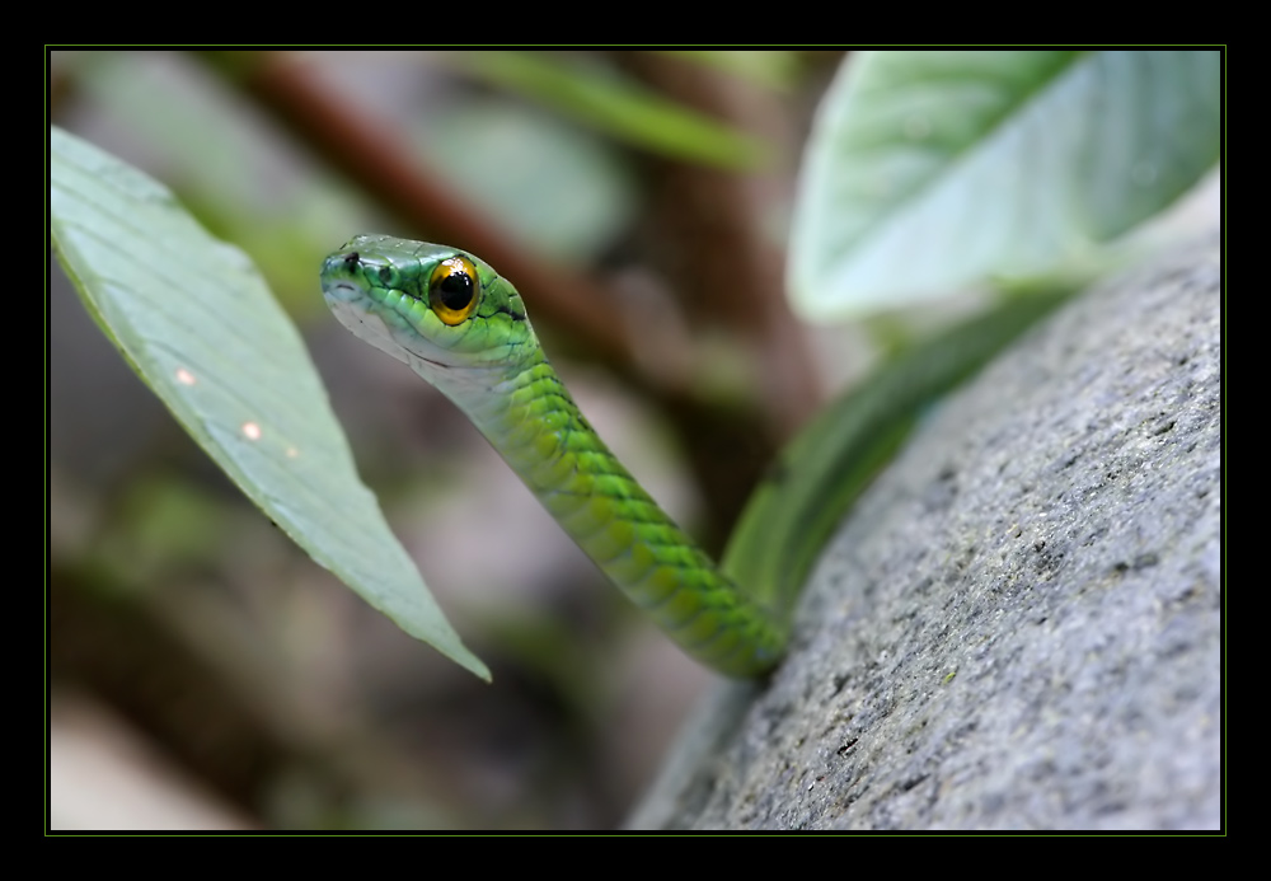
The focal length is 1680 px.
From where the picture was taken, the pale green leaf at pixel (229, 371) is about 18.3 cm away.
